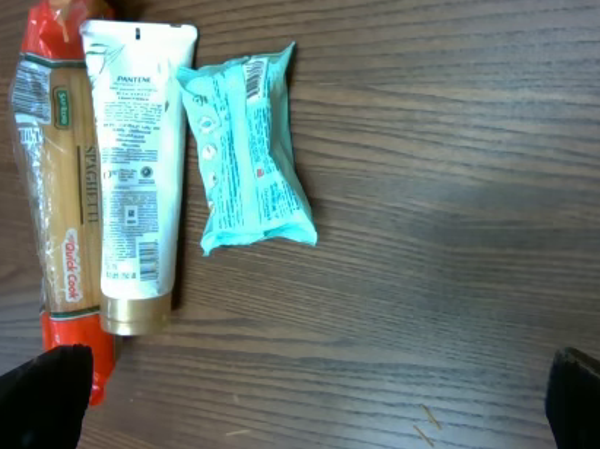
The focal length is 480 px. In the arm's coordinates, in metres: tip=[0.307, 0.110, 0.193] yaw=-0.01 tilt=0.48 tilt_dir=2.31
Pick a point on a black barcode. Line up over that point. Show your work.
Black barcode: pixel (146, 247)
Going straight down, the gripper lands at: (430, 230)
Offset right in the image ≈ -0.183 m
Offset up in the image ≈ -0.016 m
Image right, in the arm's axes = (cos(yaw), sin(yaw)) = (cos(-0.01), sin(-0.01)) = (1.000, -0.010)
Image up, in the arm's axes = (-sin(yaw), cos(yaw)) = (0.010, 1.000)
Move = offset right * image right + offset up * image up = -0.183 * (1.000, -0.010) + (-0.016) * (0.010, 1.000) = (-0.183, -0.014) m
Target = tip + move = (0.307, 0.110) + (-0.183, -0.014) = (0.124, 0.096) m
Distance to move = sqrt((-0.183)^2 + (-0.014)^2) = 0.184 m
Already lined up (within 0.02 m)? 0.184 >= 0.02, so no
